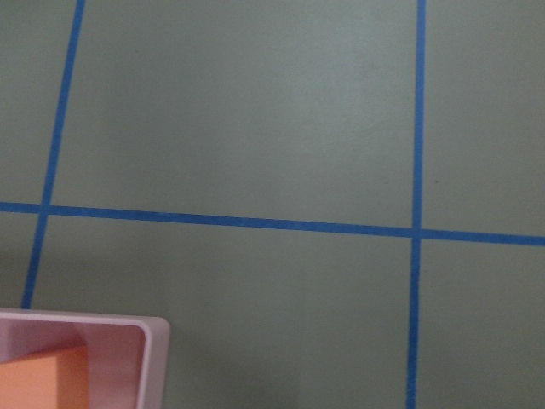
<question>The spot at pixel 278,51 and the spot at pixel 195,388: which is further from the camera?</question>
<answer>the spot at pixel 278,51</answer>
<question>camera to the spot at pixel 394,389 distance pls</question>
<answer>39.0 cm</answer>
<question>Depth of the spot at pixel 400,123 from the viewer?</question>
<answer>43.8 cm</answer>
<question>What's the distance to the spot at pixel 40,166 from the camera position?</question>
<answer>42.4 cm</answer>
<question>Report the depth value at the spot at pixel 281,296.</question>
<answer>40.4 cm</answer>
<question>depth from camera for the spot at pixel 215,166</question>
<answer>42.7 cm</answer>
